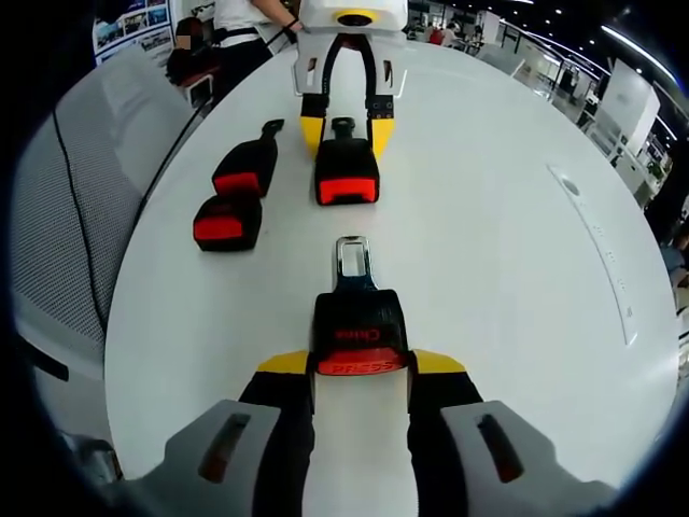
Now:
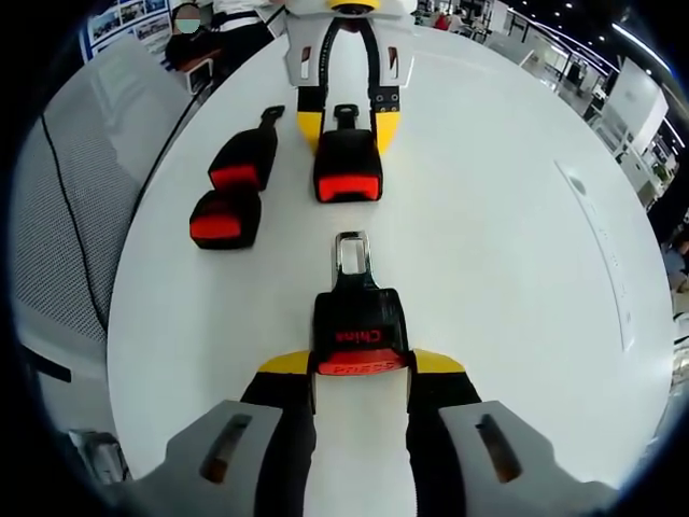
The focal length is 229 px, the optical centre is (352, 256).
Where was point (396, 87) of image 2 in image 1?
[391, 96]
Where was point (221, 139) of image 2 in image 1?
[223, 150]
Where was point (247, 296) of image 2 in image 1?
[247, 296]
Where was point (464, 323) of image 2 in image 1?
[464, 320]
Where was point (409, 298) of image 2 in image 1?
[407, 300]
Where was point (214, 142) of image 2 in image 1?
[216, 153]
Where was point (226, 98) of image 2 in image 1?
[228, 112]
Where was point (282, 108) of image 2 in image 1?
[282, 121]
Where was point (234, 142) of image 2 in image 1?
[236, 152]
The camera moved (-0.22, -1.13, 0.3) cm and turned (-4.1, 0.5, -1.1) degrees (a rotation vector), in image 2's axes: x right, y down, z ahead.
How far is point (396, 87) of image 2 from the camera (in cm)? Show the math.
In image 1: (391, 96)
Lens distortion: too large to triangulate
Depth by eye ≈ 14.6 cm
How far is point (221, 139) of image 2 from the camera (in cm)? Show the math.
In image 1: (223, 150)
Lens distortion: too large to triangulate
Depth by eye ≈ 22.7 cm
